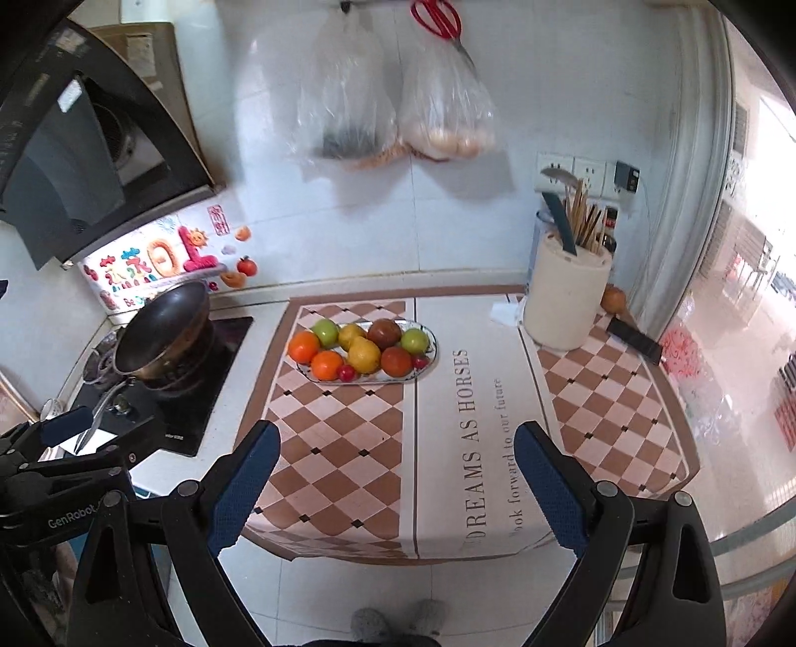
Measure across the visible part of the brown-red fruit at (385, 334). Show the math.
Actual size ≈ 6.1 cm
Opposite edges: (372, 322), (395, 344)
Apparent size = √((395 − 372)² + (344 − 322)²) = 32 px
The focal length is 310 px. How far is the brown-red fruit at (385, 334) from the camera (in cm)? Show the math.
Distance = focal length × actual size ÷ apparent size = 310 × 6.1 ÷ 32 = 59.1 cm
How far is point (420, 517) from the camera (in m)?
0.391
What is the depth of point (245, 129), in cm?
47.5
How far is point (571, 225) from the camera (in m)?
0.459
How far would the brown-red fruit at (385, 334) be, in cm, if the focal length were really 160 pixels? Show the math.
Distance = focal length × actual size ÷ apparent size = 160 × 6.1 ÷ 32 = 30.5 cm
